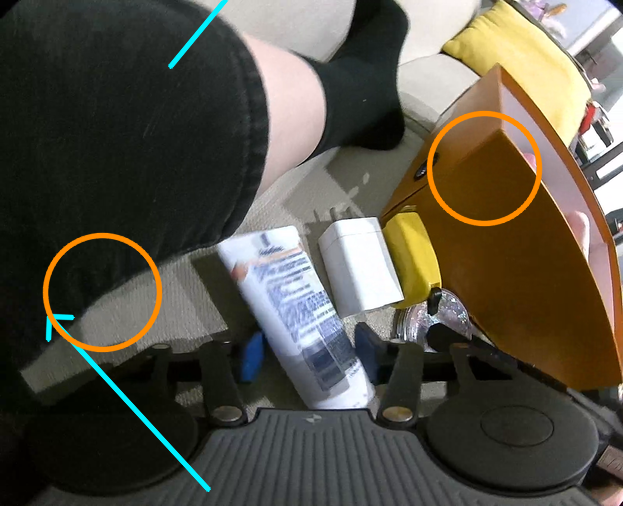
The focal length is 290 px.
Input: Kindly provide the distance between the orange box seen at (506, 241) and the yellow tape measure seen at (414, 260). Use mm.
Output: Approx. 59mm.
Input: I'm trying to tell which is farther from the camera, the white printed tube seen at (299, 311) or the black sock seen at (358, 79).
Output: The black sock.
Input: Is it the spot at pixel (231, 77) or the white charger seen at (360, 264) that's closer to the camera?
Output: The spot at pixel (231, 77).
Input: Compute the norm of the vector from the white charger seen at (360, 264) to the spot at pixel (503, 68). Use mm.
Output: Approx. 268mm.
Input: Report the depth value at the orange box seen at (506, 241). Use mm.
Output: Approx. 142mm.
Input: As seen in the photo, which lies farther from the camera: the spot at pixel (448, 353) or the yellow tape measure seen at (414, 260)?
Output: The yellow tape measure seen at (414, 260).
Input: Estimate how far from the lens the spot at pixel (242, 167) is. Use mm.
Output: Approx. 91mm.
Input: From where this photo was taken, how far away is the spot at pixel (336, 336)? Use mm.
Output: Approx. 140mm.
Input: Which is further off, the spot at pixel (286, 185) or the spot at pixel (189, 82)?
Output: The spot at pixel (286, 185).
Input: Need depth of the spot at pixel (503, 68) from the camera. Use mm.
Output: Approx. 203mm.
